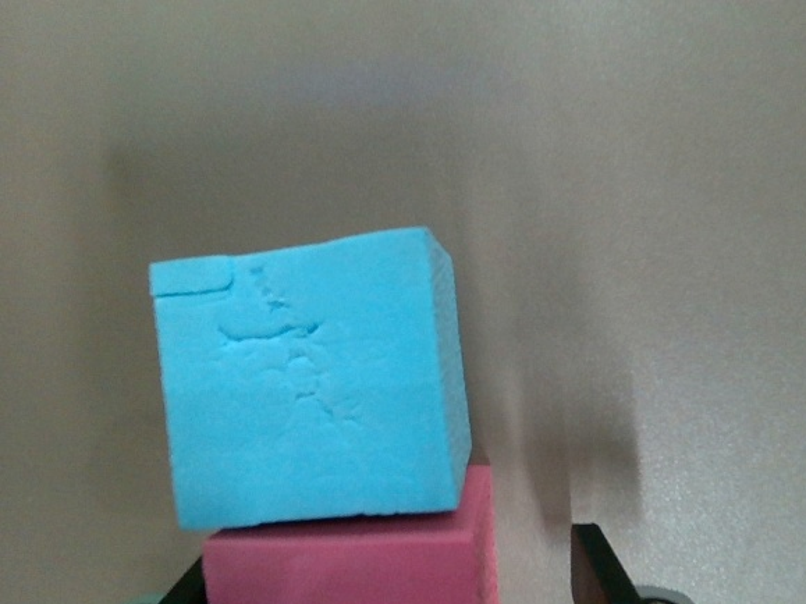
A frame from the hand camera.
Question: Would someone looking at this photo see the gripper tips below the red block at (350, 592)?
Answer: no

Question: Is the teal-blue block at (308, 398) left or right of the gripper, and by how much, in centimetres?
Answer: left 1.9 centimetres

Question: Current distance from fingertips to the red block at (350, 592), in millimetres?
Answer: approximately 57 millimetres

